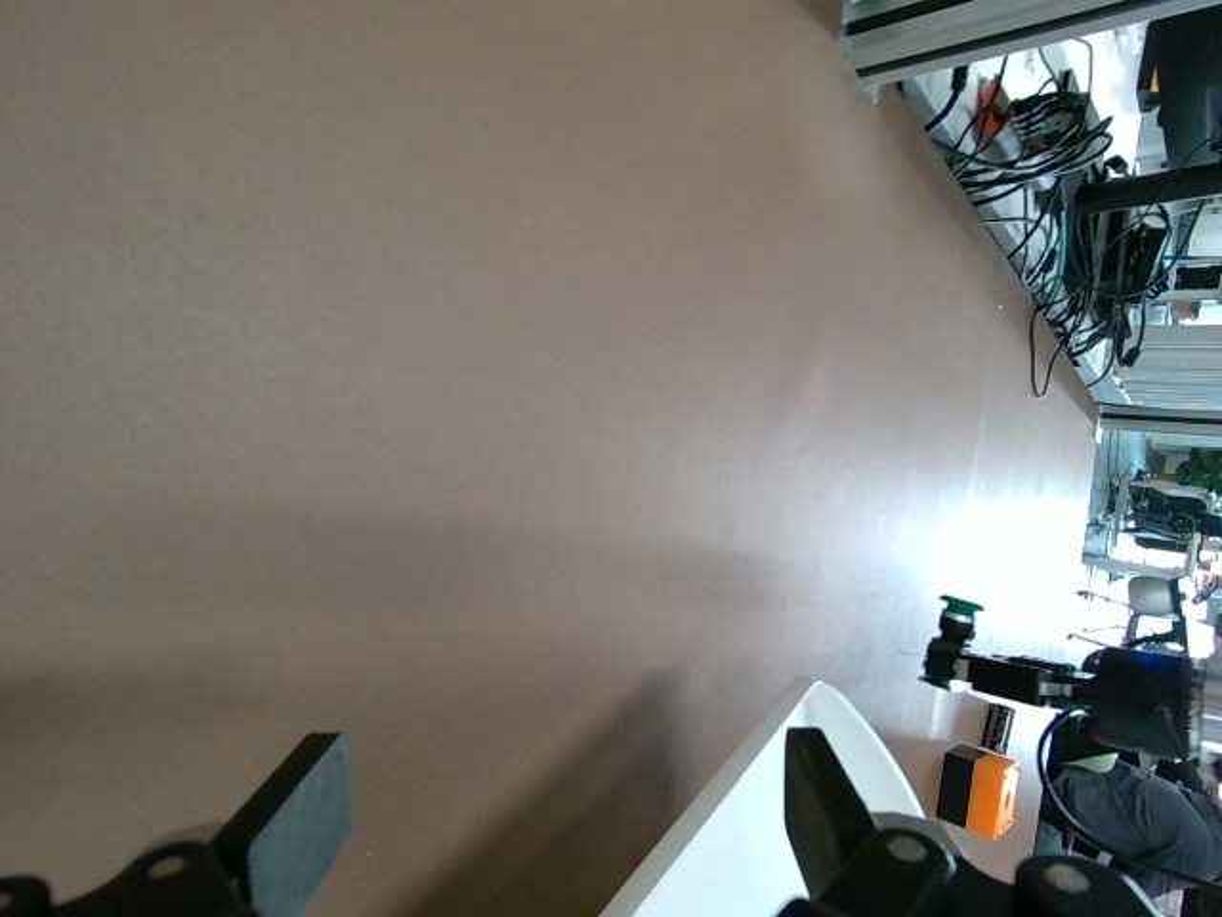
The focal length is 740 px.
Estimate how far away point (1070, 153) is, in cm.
76.6
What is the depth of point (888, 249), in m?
0.591
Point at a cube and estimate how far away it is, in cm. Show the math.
Pixel: (978, 788)
Edge pixels: (972, 831), (984, 749)
Span in pixels = √((984 − 972)² + (831 − 749)²) = 83 px
True span ≈ 9.1 cm
Depth = focal length × true span / span in pixels = 740 × 9.1 / 83 = 81.1 cm
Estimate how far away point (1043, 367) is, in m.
1.047
